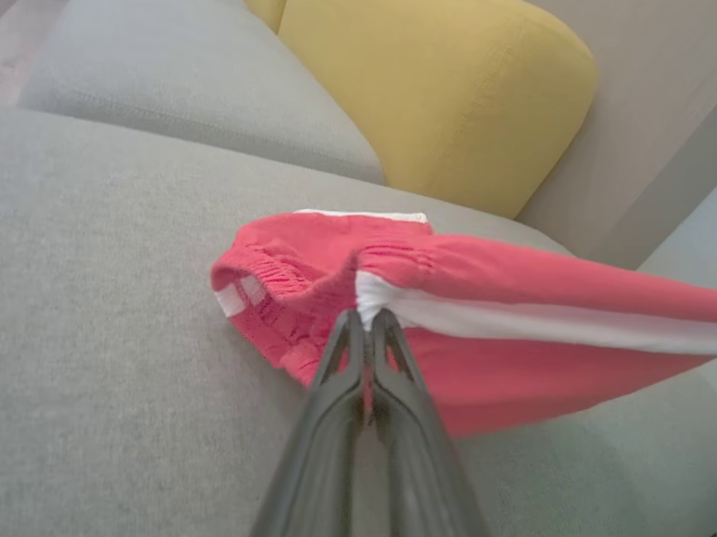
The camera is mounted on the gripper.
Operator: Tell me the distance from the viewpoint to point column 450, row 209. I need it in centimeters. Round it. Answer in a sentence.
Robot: The estimated depth of point column 450, row 209 from the camera is 61cm.
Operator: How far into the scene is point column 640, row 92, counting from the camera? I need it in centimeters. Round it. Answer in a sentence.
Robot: The distance from the camera to point column 640, row 92 is 76cm.
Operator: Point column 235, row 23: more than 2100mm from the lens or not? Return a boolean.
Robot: false
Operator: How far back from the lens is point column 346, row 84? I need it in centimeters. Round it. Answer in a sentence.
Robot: From where the picture was taken, point column 346, row 84 is about 102cm away.
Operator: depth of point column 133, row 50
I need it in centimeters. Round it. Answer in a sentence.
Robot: In this image, the depth of point column 133, row 50 is roughly 62cm.
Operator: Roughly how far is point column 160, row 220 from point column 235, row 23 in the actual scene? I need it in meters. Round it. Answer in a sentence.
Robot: The estimated distance from point column 235, row 23 to point column 160, row 220 is 1.00m.
